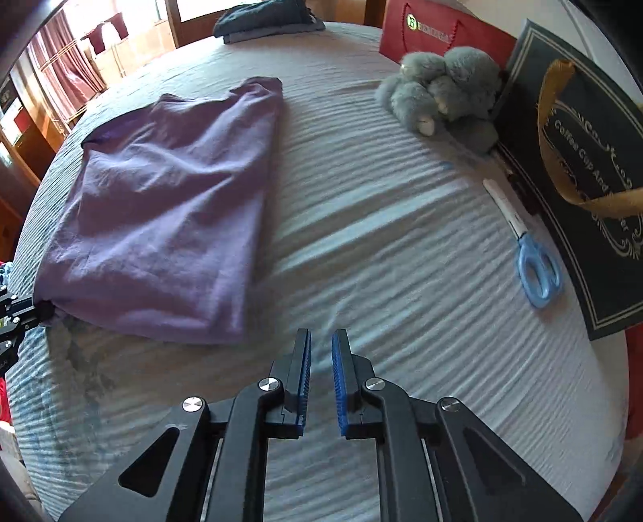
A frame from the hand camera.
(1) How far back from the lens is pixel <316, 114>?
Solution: 10 inches
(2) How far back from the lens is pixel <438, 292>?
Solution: 6 inches
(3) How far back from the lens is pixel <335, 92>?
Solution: 11 inches
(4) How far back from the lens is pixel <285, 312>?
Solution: 6 inches
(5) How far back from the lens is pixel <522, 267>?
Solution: 6 inches
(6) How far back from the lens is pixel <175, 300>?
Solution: 5 inches
